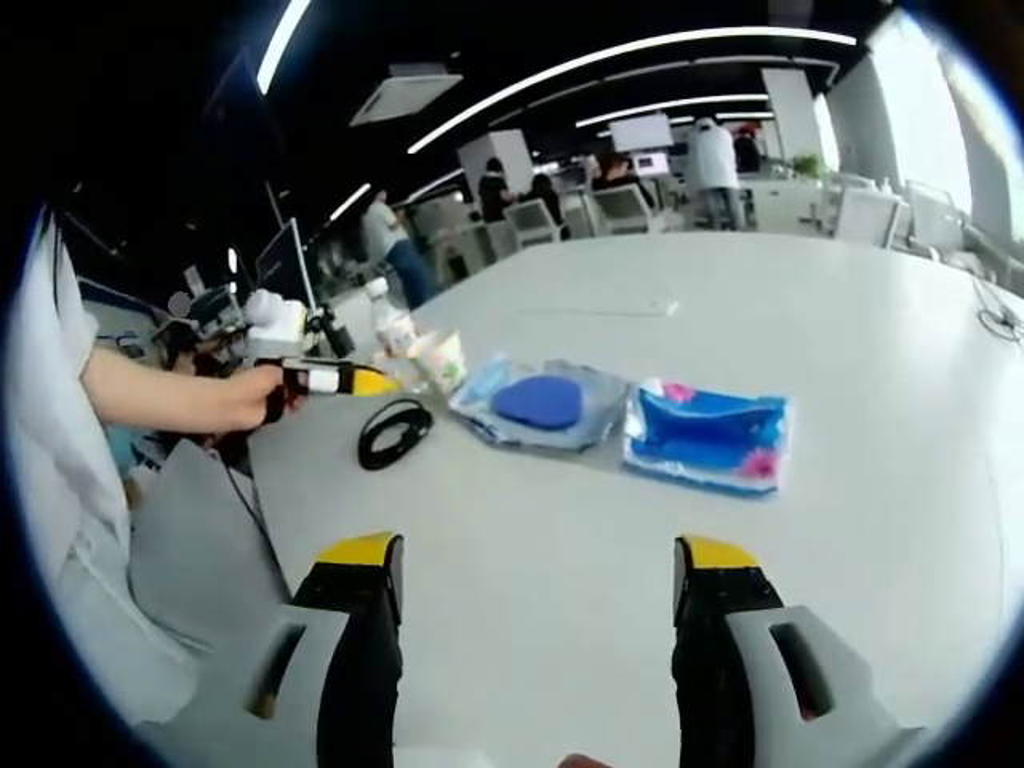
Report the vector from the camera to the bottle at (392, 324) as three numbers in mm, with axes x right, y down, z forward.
(-189, -91, 431)
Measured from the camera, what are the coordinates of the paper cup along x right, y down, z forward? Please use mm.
(-113, -45, 392)
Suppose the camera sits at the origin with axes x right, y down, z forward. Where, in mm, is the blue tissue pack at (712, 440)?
(148, 41, 246)
